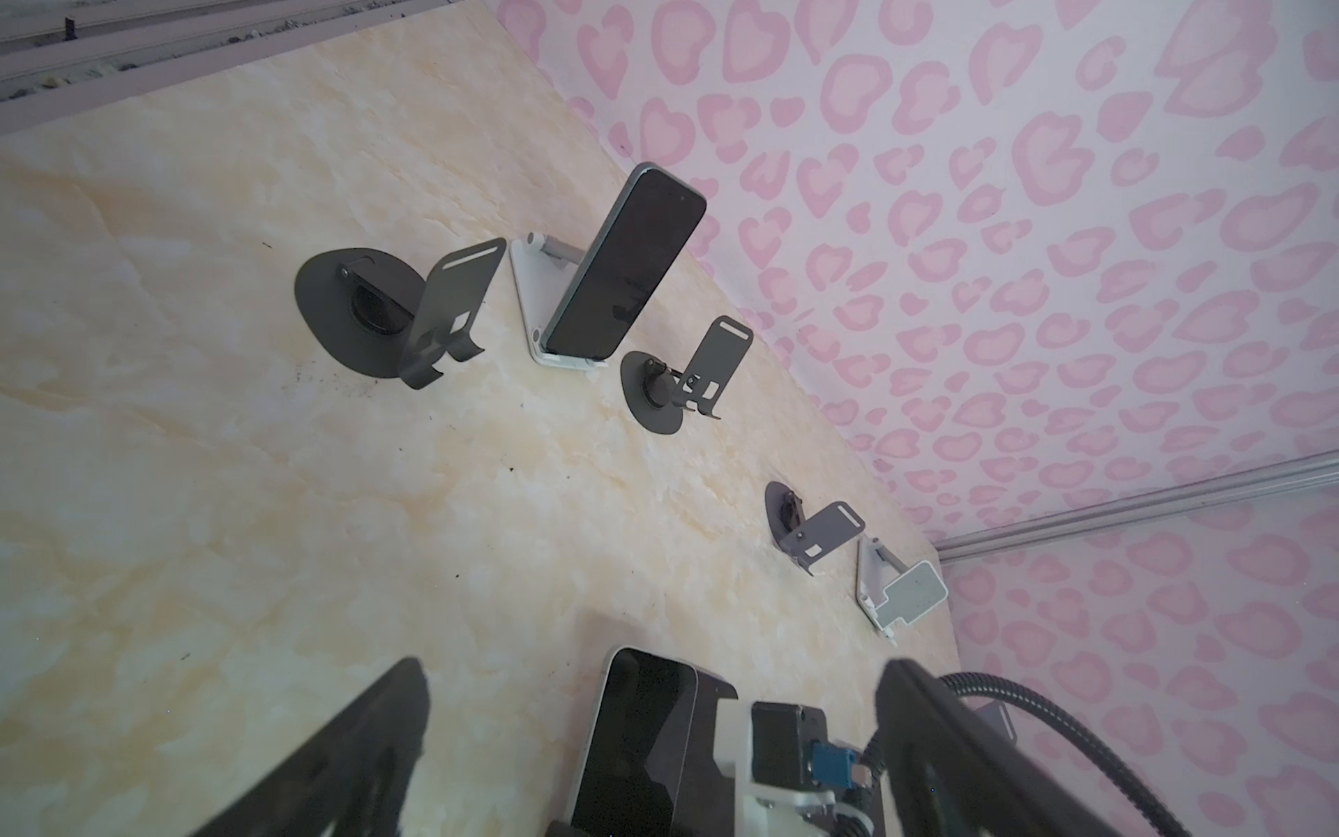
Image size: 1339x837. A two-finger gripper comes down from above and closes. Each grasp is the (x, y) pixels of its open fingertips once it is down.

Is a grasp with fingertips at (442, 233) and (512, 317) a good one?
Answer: Yes

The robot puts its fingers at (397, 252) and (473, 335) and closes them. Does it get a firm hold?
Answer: Yes

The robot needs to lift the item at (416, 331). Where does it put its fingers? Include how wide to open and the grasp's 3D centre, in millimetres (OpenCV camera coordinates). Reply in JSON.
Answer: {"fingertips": [[400, 308], [504, 281]], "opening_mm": 71, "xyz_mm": [-108, -65, 260]}

